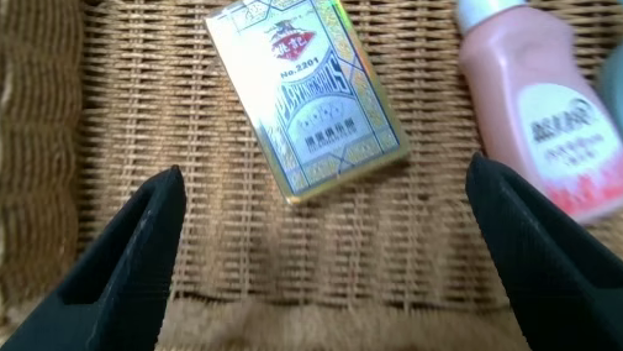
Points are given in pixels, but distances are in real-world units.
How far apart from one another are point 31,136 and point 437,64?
0.619 ft

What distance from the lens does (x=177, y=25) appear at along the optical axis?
0.206 meters

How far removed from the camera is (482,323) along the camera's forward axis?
18.0cm

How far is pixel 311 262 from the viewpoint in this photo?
0.197 metres

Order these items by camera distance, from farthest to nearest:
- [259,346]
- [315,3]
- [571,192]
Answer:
[315,3], [571,192], [259,346]

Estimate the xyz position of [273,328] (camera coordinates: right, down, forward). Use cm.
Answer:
(-1.6, 6.3, 16.1)

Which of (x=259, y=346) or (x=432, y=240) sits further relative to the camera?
(x=432, y=240)

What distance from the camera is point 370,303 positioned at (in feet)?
0.639

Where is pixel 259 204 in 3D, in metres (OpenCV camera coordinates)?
(-0.026, 0.015, 0.199)

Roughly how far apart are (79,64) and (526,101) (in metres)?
0.210

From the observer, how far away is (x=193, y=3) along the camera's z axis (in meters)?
0.206

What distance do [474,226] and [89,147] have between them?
197mm

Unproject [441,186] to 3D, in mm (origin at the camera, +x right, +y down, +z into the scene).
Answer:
(64, 5, 199)

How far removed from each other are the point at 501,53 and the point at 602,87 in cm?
5.4

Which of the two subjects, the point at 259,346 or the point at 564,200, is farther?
the point at 564,200

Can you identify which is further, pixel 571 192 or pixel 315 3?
pixel 315 3

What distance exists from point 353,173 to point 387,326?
68 millimetres

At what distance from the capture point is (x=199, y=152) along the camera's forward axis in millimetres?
201

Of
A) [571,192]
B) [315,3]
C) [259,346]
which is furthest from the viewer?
[315,3]

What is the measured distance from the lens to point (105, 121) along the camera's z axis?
20.1cm

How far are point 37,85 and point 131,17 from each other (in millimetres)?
63

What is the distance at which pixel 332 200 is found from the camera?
0.199 m

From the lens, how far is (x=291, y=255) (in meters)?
0.197
